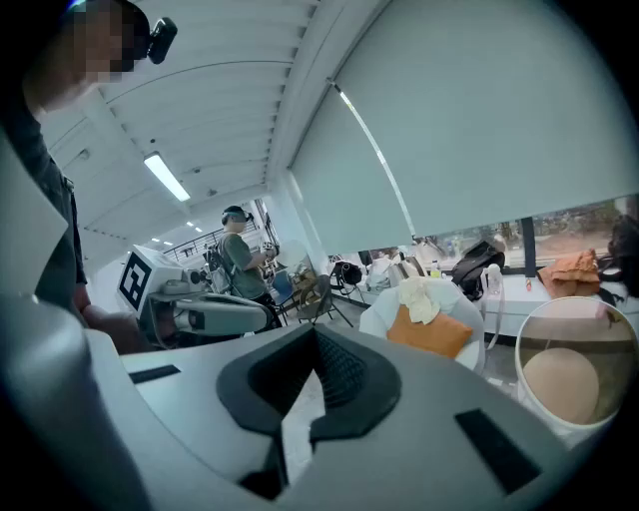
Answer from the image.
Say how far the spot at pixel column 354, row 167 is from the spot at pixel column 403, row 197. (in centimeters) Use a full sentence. Going straight from the spot at pixel column 354, row 167 to the spot at pixel column 403, row 197 covers 61.7 cm.
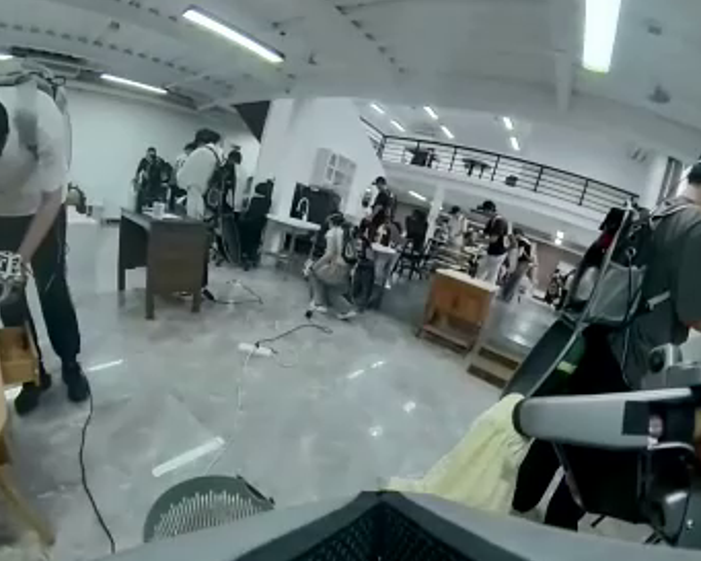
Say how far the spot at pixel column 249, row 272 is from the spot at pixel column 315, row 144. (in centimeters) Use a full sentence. Going straight from the spot at pixel column 249, row 272 to the spot at pixel column 315, row 144 covers 239.7 cm.
